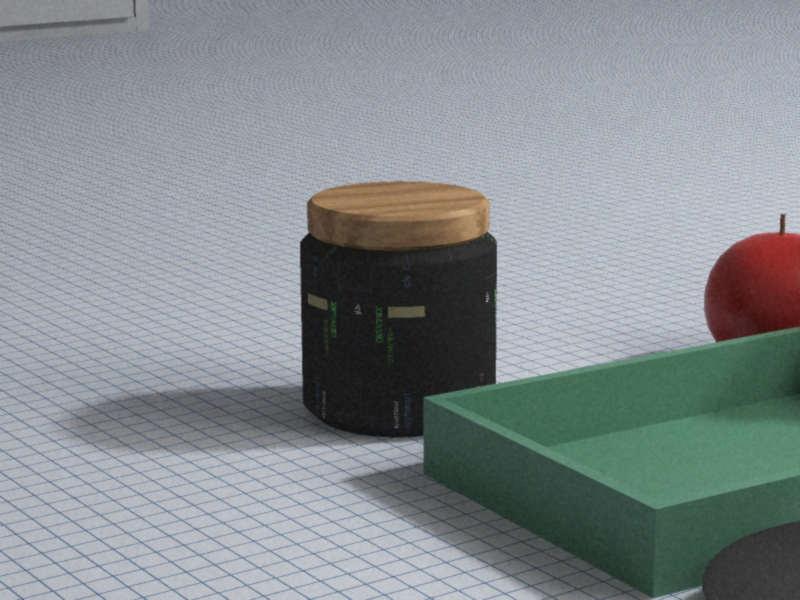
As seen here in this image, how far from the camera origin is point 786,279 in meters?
0.895

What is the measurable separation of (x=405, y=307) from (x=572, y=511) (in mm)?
148

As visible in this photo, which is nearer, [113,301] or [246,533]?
[246,533]

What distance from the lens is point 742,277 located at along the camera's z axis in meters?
0.904

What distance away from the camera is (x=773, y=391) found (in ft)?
2.881

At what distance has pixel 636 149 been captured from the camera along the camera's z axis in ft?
4.974

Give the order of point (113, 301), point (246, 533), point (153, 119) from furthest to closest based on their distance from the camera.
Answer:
point (153, 119) → point (113, 301) → point (246, 533)

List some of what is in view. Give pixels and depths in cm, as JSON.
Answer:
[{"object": "jar", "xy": [395, 302], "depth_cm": 81.8}]

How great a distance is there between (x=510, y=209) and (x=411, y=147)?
0.247 meters

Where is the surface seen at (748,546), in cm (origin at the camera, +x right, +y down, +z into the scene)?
(12.0, 8.5, 66.8)

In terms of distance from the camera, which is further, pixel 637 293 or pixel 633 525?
pixel 637 293

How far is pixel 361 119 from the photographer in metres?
1.664

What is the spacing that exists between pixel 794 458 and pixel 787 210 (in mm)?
515

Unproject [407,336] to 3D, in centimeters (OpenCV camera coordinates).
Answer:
(0.3, 1.5, 82.1)

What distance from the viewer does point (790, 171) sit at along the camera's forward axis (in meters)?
1.425

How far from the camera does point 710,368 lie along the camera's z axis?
85.5 centimetres

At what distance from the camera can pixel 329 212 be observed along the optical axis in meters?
0.826

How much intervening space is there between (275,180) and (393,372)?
594mm
